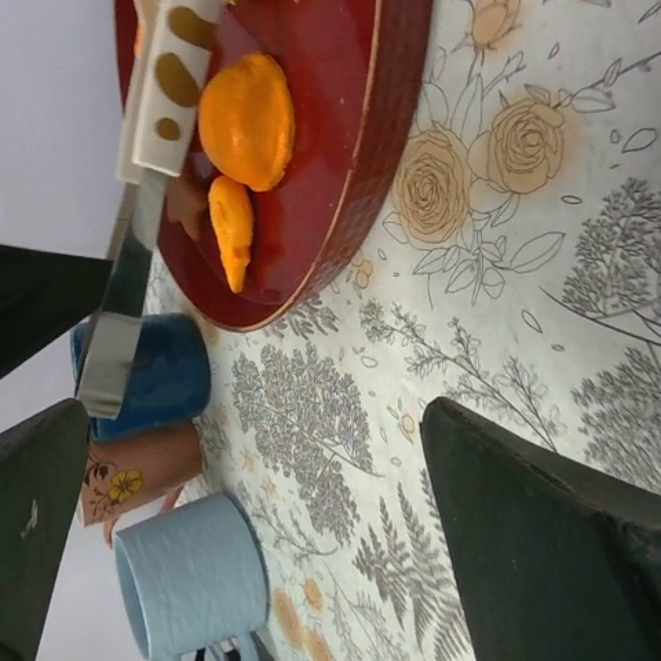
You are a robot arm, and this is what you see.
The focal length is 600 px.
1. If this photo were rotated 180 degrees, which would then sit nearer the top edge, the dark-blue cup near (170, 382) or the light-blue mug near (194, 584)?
The light-blue mug.
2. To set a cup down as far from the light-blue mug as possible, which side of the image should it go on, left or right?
Right.
